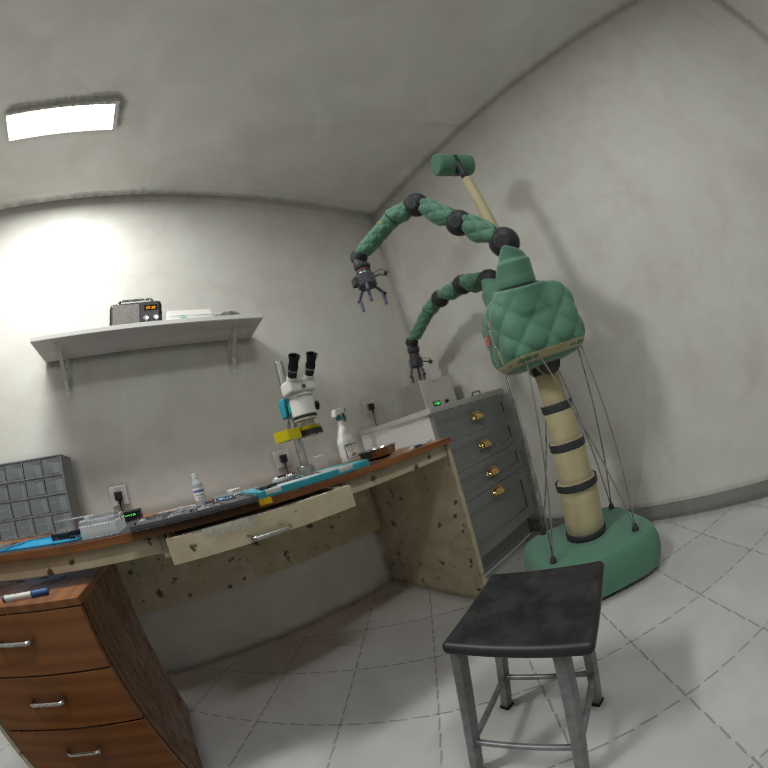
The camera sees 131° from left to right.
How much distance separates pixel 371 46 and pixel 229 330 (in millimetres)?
1593

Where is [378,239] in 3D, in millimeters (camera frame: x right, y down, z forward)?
(-23, -596, 1296)

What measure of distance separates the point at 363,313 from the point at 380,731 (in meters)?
2.150

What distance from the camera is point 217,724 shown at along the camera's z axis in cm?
60.1

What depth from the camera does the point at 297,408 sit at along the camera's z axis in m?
1.045

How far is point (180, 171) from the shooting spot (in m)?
1.420

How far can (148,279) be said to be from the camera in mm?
1383

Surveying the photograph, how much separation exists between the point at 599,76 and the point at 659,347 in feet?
4.819

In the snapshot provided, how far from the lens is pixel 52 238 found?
1047mm

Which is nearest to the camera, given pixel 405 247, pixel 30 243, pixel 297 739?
pixel 297 739

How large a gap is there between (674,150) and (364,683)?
2517mm

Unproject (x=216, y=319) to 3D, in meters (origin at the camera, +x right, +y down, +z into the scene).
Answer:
(-0.738, -0.284, 1.334)

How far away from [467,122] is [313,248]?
1351 millimetres

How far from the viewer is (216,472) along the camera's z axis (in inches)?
53.92

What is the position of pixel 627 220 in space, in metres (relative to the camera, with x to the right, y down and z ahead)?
(1.132, -0.760, 1.139)

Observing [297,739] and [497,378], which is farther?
[497,378]

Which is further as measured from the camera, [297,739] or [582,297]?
[582,297]

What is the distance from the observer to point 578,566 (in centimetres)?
52.5

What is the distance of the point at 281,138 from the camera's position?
4.896ft

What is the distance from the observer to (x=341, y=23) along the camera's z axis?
0.862 meters

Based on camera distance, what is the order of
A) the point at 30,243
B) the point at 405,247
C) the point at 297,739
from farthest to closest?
the point at 405,247
the point at 30,243
the point at 297,739

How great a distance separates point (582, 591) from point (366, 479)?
73.2 cm
